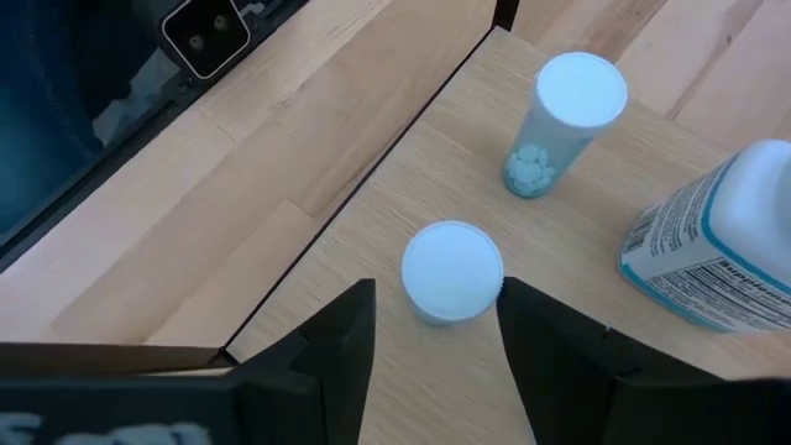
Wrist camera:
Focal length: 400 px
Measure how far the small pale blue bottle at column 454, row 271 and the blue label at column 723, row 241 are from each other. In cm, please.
7.5 centimetres.
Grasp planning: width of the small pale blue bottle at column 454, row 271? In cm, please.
2.5 centimetres.
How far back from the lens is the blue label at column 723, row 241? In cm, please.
10.8 centimetres.
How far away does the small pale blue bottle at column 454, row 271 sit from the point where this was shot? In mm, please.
100 millimetres.
